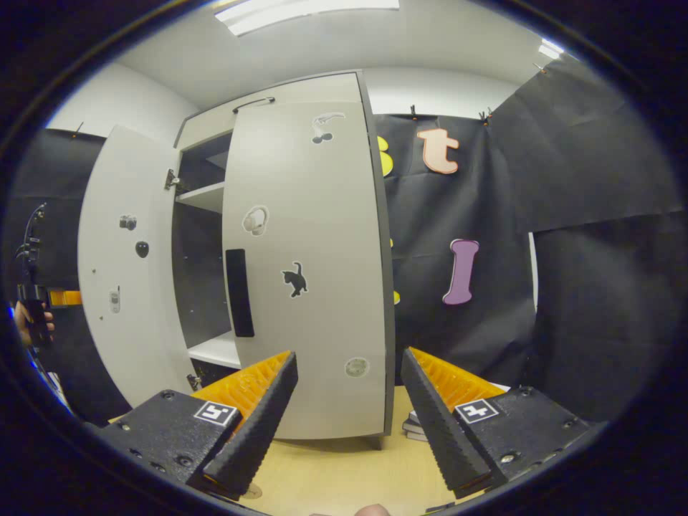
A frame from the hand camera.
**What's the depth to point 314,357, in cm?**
About 37.2 cm.

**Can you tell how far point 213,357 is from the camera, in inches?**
The depth is 17.5 in.

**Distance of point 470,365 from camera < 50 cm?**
No

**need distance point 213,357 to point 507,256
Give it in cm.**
They're about 118.6 cm apart.

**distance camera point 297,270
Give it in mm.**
Looks like 371 mm.

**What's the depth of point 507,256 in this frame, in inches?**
The camera is 33.9 in from point 507,256.

